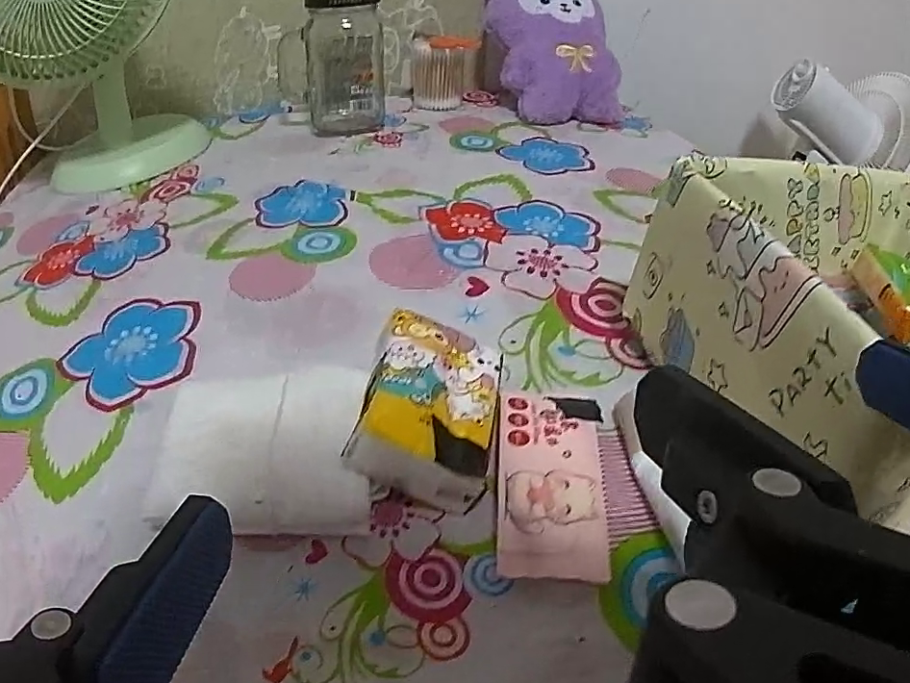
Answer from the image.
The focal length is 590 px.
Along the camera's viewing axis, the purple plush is 557 mm out.
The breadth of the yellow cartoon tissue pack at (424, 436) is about 50 mm.
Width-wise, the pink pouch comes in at 39 mm.
